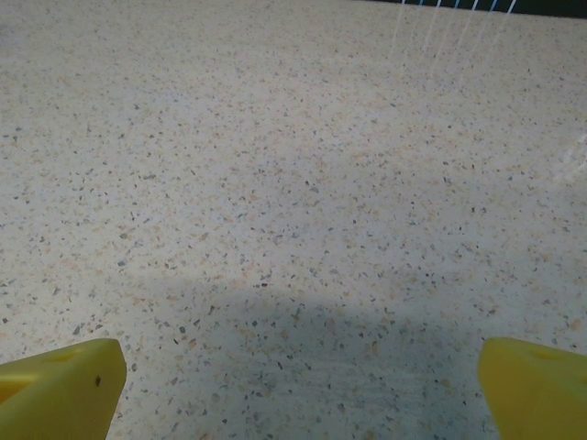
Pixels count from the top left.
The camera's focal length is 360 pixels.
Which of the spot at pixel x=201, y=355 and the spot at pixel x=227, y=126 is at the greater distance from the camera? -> The spot at pixel x=227, y=126
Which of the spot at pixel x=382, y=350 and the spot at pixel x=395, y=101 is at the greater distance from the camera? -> The spot at pixel x=395, y=101
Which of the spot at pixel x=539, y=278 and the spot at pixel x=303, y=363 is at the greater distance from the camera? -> The spot at pixel x=539, y=278
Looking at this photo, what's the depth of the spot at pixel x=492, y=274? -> 0.186 m
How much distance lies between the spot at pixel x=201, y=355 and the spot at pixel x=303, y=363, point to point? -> 0.045 m
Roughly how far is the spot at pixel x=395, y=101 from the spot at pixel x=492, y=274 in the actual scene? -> 0.151 m
